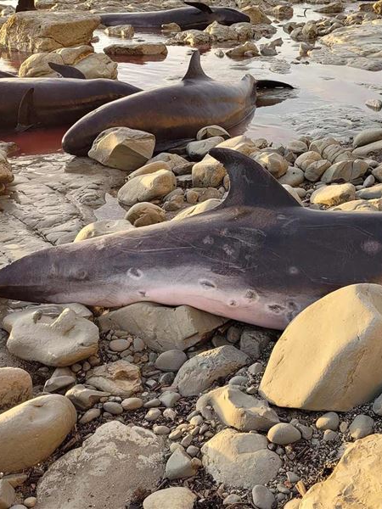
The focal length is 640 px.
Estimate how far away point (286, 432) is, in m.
2.832
